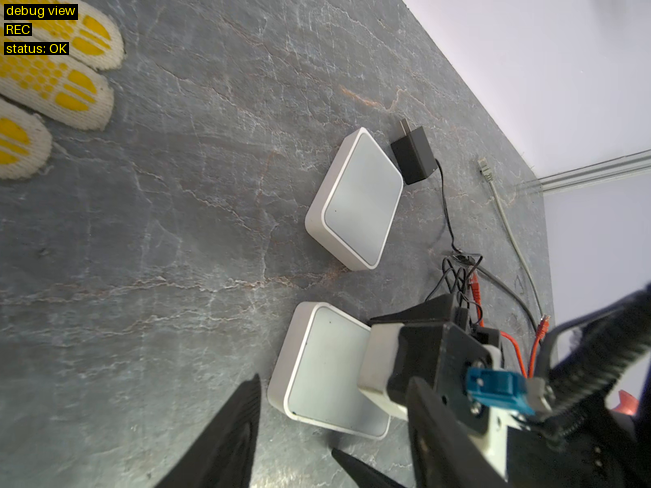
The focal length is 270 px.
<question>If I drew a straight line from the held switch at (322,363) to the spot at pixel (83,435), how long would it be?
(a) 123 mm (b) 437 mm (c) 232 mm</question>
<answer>a</answer>
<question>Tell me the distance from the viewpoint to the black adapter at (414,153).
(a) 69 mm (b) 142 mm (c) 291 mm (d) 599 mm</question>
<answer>c</answer>
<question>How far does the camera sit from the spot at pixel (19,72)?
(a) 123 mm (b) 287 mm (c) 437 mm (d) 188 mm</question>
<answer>a</answer>
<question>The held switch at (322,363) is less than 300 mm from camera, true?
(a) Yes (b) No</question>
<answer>a</answer>
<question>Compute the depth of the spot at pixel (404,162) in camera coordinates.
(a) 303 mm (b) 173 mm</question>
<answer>a</answer>
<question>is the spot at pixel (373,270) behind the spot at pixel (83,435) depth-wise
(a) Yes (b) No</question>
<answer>a</answer>
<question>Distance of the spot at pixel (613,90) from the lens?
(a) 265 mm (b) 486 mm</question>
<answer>b</answer>
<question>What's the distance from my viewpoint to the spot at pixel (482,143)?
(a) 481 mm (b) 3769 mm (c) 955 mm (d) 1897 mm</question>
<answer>a</answer>
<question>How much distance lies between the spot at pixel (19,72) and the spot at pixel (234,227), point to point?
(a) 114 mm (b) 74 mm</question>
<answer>a</answer>
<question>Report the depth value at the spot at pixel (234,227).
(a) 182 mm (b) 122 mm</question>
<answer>a</answer>
